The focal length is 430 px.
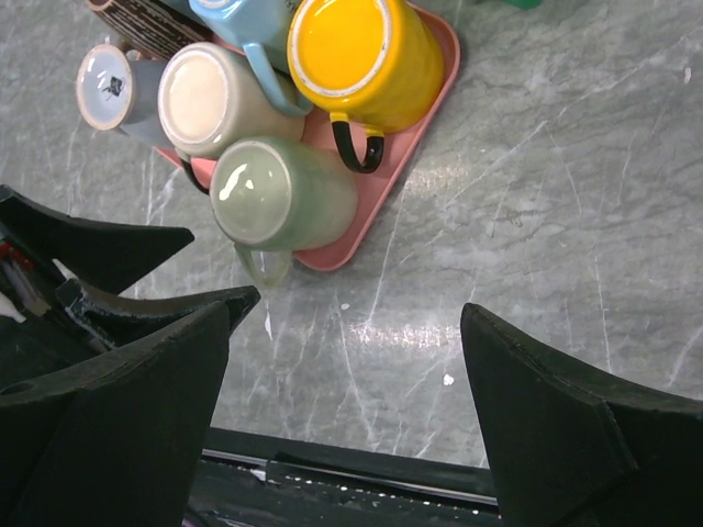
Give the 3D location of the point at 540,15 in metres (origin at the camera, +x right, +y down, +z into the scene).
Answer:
(0.125, -0.170, 0.295)

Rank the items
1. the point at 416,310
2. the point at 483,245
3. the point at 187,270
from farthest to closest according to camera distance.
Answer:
1. the point at 187,270
2. the point at 416,310
3. the point at 483,245

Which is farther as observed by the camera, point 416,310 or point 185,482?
point 416,310

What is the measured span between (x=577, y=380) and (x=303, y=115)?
0.317 meters

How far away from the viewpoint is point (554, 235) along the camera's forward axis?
1.005ft

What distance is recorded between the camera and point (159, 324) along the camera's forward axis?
221 millimetres

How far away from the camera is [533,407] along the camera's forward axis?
0.087 metres

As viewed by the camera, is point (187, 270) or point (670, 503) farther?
point (187, 270)

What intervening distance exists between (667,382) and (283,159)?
0.297 meters

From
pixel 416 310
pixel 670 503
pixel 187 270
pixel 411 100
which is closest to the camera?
pixel 670 503

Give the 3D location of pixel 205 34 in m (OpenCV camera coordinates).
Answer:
(-0.144, -0.213, 0.401)

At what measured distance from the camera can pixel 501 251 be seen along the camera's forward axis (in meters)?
0.323

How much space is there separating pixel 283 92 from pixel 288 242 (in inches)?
4.42

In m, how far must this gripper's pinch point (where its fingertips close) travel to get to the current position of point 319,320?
0.252

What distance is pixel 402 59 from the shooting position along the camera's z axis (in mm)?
260

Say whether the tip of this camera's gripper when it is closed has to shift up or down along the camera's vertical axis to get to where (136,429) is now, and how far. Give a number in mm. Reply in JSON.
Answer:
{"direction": "down", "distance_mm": 17}

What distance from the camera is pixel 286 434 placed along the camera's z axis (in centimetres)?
42.7

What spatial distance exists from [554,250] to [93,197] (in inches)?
19.76

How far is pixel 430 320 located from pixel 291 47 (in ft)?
0.737

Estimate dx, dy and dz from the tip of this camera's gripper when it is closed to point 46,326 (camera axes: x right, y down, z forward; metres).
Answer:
(-0.145, 0.013, 0.056)

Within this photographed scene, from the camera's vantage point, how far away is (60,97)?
51.4 centimetres

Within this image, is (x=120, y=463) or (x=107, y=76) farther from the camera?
(x=107, y=76)

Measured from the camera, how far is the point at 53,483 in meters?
0.067

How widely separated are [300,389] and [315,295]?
3.72 inches

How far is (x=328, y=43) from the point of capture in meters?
0.269

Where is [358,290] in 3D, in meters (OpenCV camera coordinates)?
(-0.001, 0.025, 0.376)

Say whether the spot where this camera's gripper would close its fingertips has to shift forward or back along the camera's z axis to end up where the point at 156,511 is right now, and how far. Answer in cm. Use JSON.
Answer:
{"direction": "back", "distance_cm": 5.1}
